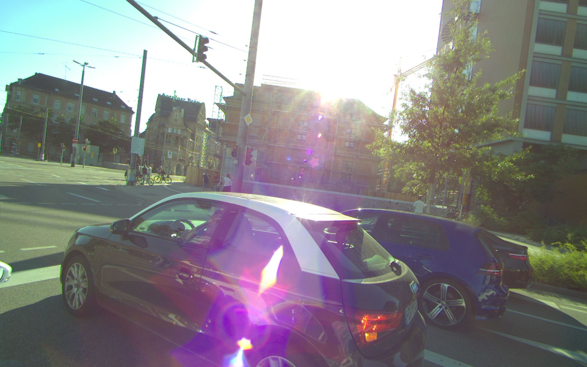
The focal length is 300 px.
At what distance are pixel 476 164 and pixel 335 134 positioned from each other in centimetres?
3025

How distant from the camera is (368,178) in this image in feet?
125

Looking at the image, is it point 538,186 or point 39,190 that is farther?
point 538,186

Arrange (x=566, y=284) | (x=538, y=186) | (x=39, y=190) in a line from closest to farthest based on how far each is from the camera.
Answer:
(x=566, y=284), (x=39, y=190), (x=538, y=186)

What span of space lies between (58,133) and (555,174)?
309 ft

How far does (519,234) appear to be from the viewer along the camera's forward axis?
2181 cm

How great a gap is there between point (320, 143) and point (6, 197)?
30.5 m

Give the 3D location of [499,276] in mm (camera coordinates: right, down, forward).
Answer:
(2657, 1058, 3910)

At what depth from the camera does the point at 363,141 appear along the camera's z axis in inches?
1470

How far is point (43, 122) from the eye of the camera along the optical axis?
6373cm

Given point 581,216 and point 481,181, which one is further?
point 481,181

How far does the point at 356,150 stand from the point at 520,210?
18300 millimetres

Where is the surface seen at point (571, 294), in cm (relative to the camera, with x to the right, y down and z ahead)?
(660, 236, 719)

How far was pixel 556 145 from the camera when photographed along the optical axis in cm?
2600

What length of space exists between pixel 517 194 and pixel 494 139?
2351 centimetres

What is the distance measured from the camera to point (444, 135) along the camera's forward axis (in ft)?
31.4

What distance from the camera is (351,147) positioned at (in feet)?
126

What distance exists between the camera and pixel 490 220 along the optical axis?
23.4m

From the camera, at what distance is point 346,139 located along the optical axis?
124 feet

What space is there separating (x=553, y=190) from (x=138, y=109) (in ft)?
104

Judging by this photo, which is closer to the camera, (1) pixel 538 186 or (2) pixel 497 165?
(2) pixel 497 165

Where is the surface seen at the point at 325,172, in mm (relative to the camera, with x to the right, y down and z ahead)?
(3803, -2270, 38054)

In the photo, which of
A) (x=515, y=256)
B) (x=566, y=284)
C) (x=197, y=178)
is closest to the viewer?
(x=515, y=256)
